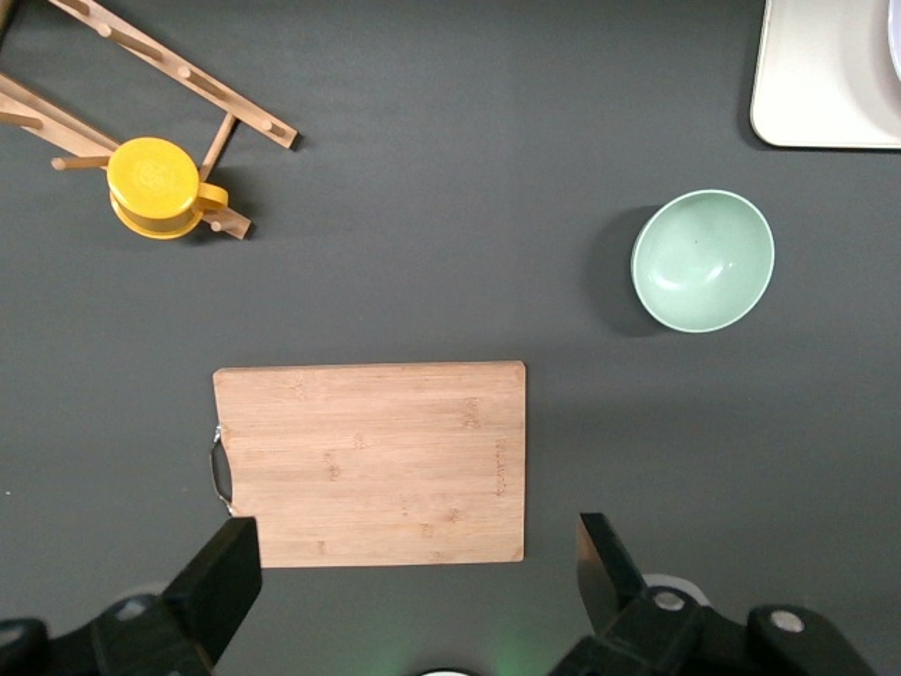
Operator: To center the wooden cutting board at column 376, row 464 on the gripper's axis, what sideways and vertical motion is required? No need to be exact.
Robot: left: 76 mm, then down: 108 mm
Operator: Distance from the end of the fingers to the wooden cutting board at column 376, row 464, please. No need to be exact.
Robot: about 448 mm
